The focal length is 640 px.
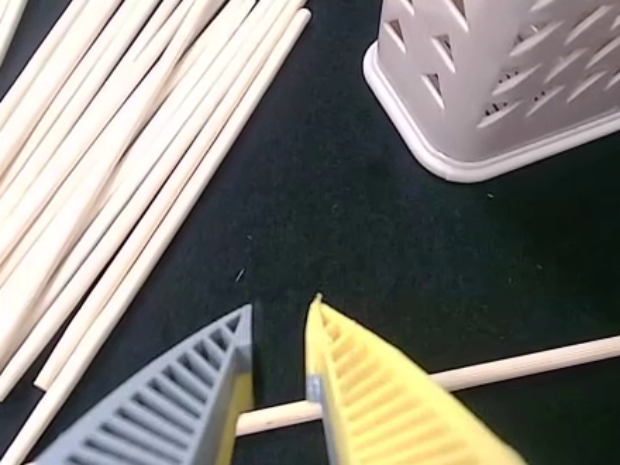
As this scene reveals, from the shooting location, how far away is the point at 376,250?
20.8 cm

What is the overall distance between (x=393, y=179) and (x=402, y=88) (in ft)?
0.110

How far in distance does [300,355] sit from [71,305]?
71mm

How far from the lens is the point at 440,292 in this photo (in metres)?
0.202

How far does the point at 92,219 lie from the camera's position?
20.7cm

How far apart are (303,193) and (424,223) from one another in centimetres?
4.2

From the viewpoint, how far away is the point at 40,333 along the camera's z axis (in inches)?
7.38

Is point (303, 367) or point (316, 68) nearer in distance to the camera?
point (303, 367)

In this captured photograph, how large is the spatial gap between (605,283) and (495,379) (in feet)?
0.167

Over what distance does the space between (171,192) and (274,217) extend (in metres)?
0.036

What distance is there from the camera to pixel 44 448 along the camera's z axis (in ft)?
0.581

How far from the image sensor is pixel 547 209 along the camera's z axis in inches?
8.57

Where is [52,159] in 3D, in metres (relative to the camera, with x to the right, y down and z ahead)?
(-0.088, -0.025, 0.216)

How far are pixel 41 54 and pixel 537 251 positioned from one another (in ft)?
0.634

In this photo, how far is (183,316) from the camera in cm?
19.5

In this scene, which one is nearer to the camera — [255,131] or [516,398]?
[516,398]

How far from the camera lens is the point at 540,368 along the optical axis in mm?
189

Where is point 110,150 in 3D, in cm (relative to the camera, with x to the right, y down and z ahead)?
(-6.9, -2.8, 21.8)

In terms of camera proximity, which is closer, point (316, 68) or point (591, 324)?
point (591, 324)

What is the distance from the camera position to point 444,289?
20.2 cm

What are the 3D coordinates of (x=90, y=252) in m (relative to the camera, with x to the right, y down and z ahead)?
(-0.069, 0.006, 0.200)
